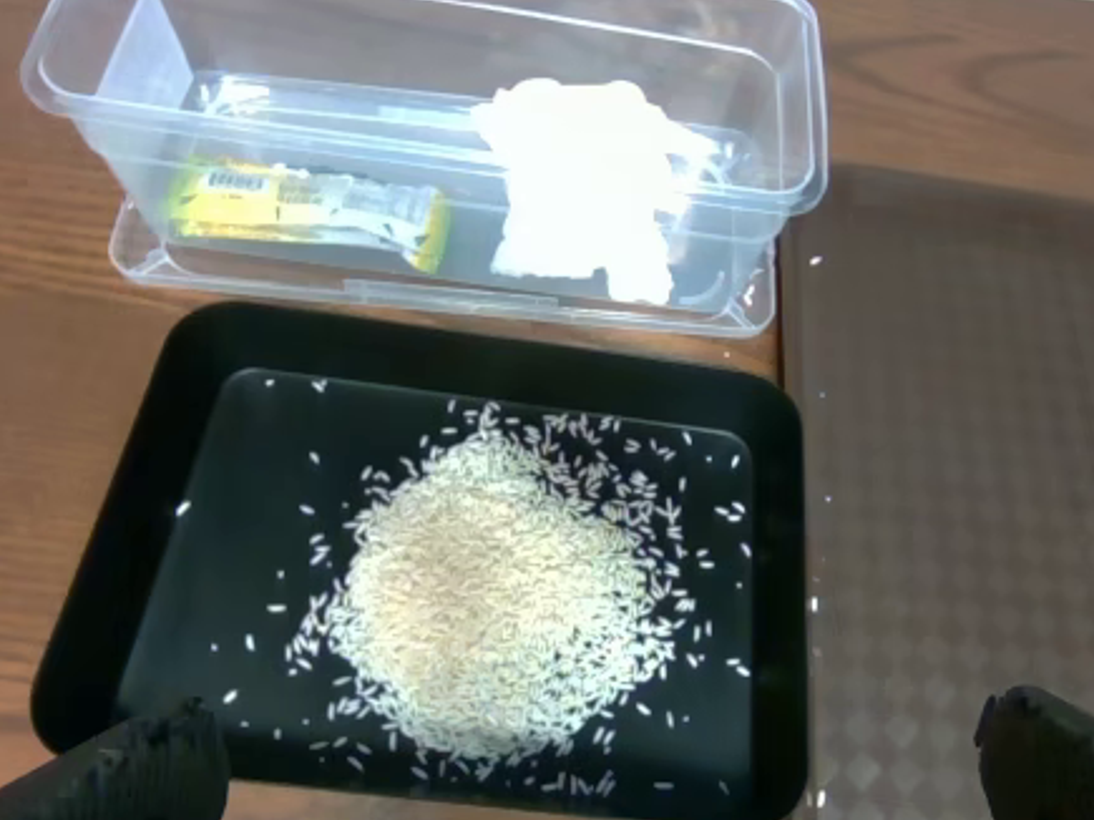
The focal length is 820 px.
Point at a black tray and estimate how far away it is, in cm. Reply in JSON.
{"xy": [202, 529], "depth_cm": 34.2}
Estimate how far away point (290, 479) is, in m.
0.356
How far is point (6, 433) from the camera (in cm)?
35.3
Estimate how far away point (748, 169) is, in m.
0.427
